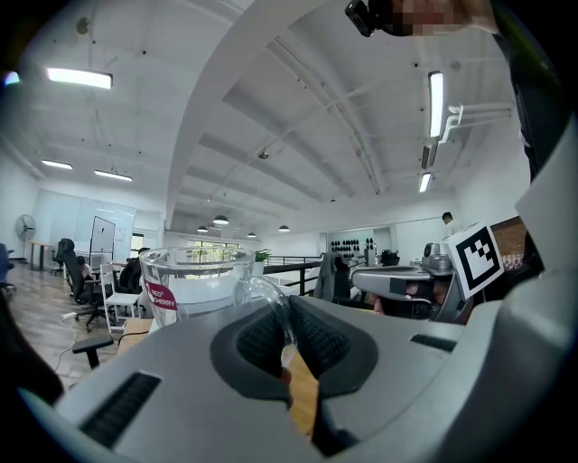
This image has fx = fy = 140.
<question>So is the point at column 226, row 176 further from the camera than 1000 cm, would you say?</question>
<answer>No.</answer>
